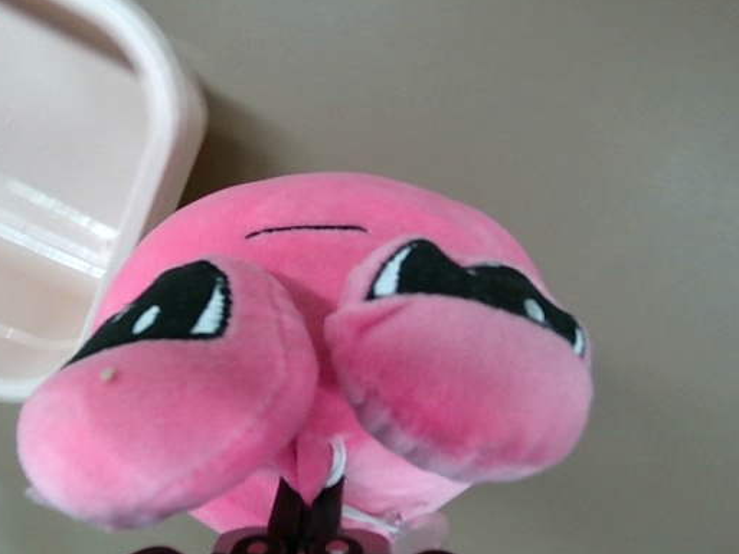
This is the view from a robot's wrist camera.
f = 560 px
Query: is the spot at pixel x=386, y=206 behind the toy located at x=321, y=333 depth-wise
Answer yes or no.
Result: yes
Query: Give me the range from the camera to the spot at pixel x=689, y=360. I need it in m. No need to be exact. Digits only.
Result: 0.46
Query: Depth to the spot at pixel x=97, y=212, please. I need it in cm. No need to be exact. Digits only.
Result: 43
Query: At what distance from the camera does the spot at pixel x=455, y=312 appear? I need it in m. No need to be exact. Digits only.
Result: 0.13
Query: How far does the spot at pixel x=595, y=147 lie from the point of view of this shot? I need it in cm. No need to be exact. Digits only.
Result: 42
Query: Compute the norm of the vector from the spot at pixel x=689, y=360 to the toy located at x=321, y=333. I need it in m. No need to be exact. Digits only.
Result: 0.42
